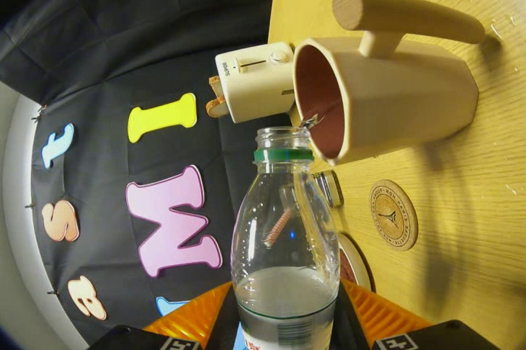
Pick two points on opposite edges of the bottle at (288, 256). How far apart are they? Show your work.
Actual size ≈ 5.5 cm
Endpoints: (230, 260), (339, 254)
Size in the image = sqrt((339 - 230)^2 + (260 - 254)^2) = 109 px
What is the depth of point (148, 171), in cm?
71.5
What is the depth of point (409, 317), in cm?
8.6
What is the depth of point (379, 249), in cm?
32.5
